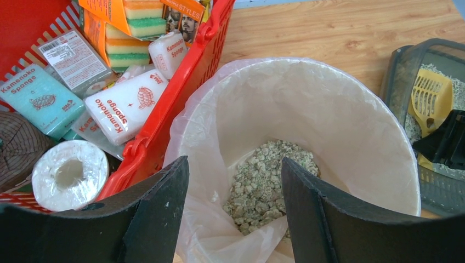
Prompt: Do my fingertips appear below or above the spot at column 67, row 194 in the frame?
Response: Above.

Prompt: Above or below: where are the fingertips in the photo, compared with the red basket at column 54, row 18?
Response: Below.

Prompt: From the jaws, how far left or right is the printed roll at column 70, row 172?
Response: Left: 22.9 cm.

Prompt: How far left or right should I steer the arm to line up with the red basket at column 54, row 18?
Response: Left: 31.0 cm.

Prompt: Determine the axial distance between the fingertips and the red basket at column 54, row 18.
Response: ~32.0 cm.

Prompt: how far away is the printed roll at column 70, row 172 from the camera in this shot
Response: ~32.4 cm.

